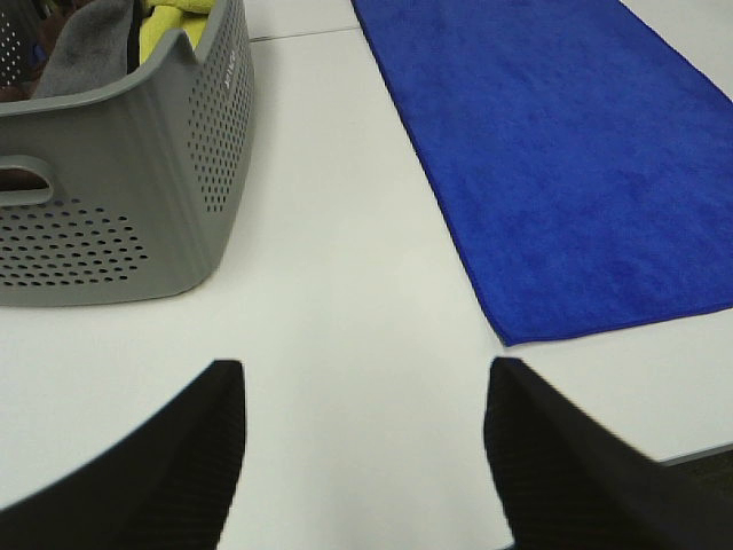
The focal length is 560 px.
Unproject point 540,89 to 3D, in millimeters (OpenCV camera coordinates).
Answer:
(185, -169, 600)

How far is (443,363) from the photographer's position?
403mm

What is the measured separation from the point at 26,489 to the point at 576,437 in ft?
1.263

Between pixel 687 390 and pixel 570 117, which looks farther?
pixel 570 117

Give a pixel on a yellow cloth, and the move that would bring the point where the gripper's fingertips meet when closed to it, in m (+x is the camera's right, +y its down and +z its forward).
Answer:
(173, 17), offset (-0.180, -0.251, 0.418)

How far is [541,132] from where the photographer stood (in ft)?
1.830

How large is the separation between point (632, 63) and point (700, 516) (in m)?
0.657

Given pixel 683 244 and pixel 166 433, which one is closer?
pixel 166 433

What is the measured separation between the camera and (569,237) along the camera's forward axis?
47.2cm

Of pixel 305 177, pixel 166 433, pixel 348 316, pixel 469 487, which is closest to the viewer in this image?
pixel 166 433

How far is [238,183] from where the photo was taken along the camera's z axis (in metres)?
0.505

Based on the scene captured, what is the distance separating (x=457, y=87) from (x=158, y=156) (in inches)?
14.35

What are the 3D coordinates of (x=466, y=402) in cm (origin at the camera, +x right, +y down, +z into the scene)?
(6.9, 10.3, 38.3)

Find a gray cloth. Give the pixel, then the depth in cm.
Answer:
(86,47), 49.1 cm

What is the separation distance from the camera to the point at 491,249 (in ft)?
1.531

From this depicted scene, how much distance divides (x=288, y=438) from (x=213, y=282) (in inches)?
5.80

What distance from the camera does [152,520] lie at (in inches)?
2.79

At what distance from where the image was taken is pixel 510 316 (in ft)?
1.395

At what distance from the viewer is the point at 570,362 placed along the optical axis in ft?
1.319
